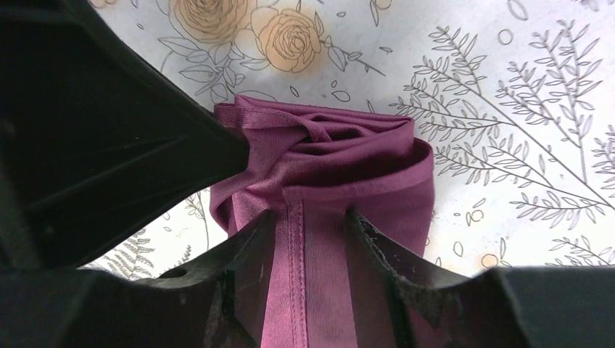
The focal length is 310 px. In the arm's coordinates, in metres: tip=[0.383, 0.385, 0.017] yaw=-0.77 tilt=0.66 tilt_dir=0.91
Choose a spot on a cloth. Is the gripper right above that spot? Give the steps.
Cloth: at (338, 159)
Spot straight below the gripper: (308, 216)
Offset right in the picture ≈ 0.014 m
Offset up in the picture ≈ 0.029 m
Picture right, in the arm's axes = (cos(yaw), sin(yaw)) = (cos(-0.77), sin(-0.77)) = (0.718, -0.696)
Picture up, in the arm's axes = (-sin(yaw), cos(yaw)) = (0.696, 0.718)
Move = offset right * picture right + offset up * picture up = 0.014 * (0.718, -0.696) + 0.029 * (0.696, 0.718) = (0.030, 0.011) m
New position = tip + move = (0.383, 0.385) + (0.030, 0.011) = (0.413, 0.396) m
Distance to move = sqrt(0.030^2 + 0.011^2) = 0.032 m
Lined up (within 0.02 m)? 0.032 >= 0.02, so no
